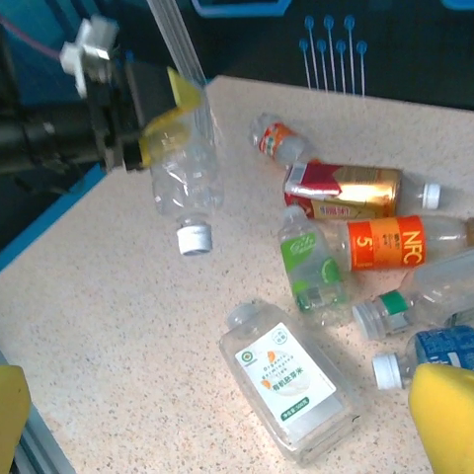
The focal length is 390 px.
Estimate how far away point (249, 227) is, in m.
0.569
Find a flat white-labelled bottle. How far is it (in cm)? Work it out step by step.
Pixel: (290, 380)
Edge pixels: (240, 305), (333, 444)
Size in the image = √((333 - 240)² + (444 - 305)²) = 167 px
Physical size ≈ 16.2 cm
Distance from the camera = focal length × physical size / size in the image = 390 × 16.2 / 167 = 37.8 cm
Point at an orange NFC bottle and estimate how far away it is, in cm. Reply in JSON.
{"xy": [402, 243], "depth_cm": 40.7}
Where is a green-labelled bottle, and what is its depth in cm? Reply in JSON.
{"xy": [309, 263], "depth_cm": 42.6}
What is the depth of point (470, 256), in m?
0.371
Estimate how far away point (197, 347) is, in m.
0.475
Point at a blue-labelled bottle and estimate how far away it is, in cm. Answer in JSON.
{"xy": [446, 346], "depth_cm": 32.2}
